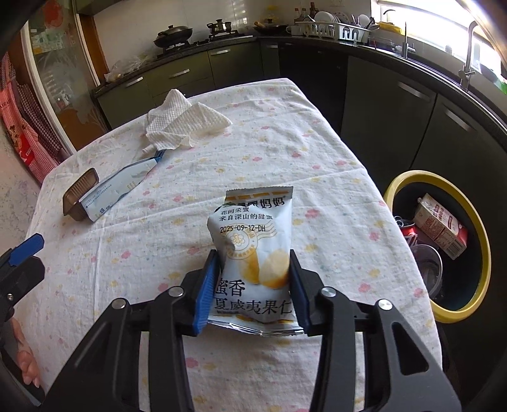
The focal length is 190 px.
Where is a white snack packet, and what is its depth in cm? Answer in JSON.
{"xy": [250, 228], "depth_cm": 11.3}
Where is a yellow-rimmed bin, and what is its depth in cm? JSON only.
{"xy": [414, 182], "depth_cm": 21.9}
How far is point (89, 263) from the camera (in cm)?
14.5
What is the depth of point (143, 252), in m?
0.148
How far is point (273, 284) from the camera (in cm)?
10.0
